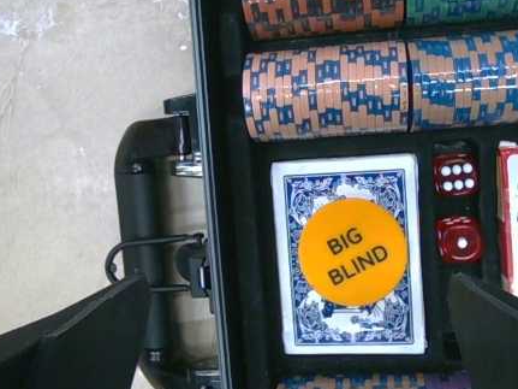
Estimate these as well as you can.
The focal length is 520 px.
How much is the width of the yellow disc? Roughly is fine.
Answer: about 5 centimeters
